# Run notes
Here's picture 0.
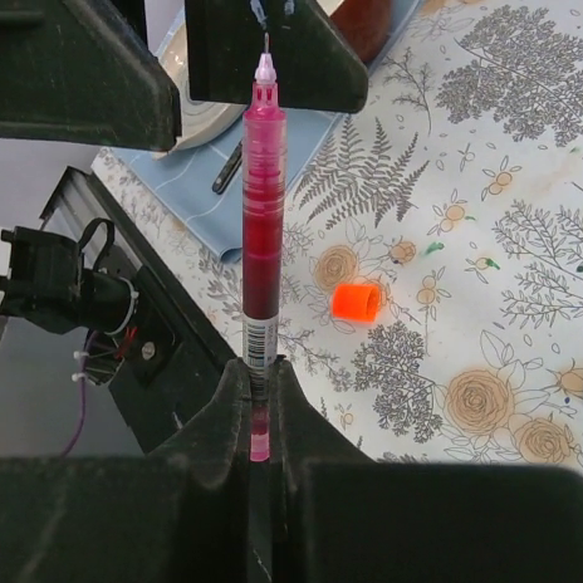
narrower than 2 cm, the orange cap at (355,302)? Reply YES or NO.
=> NO.
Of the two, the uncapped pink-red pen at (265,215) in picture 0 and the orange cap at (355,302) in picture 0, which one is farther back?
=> The orange cap.
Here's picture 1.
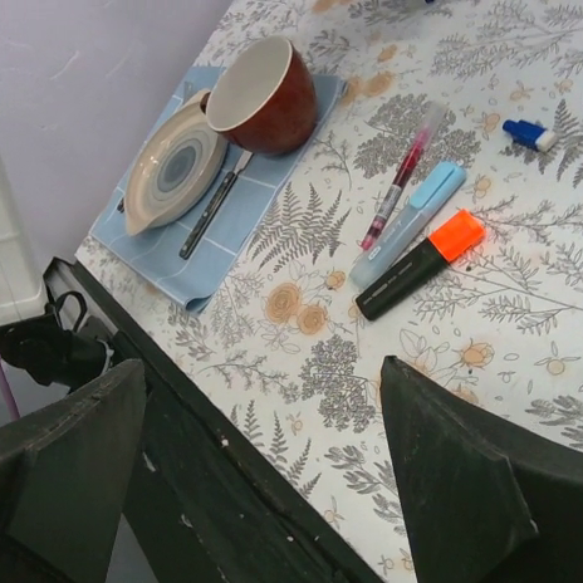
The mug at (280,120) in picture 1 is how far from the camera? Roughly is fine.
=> 47 cm.
